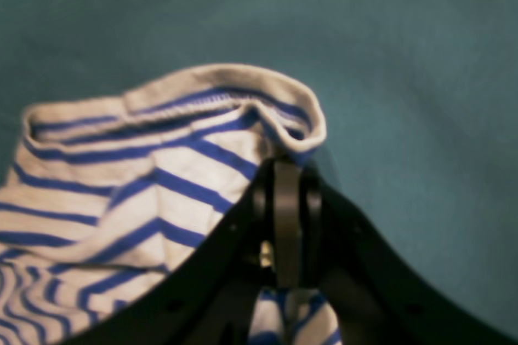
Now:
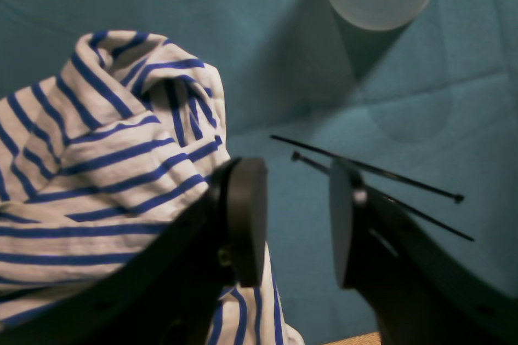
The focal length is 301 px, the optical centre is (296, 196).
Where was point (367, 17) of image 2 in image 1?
out of view
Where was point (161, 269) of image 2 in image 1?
on the gripper
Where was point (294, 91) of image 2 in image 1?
out of view
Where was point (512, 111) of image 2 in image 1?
out of view
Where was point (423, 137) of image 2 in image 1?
out of view
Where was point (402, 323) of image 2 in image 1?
on the gripper
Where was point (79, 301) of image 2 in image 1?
on the gripper
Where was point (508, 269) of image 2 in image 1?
out of view
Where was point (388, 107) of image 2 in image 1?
out of view
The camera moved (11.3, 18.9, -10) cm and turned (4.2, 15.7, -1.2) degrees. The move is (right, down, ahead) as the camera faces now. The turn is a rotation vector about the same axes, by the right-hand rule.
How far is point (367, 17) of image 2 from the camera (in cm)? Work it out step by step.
Match in image 1: out of view, so can't triangulate
Depth ≈ 21.4 cm
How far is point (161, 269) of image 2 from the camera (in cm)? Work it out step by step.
Match in image 1: it moves with the camera, so can't triangulate
Depth ≈ 6.5 cm
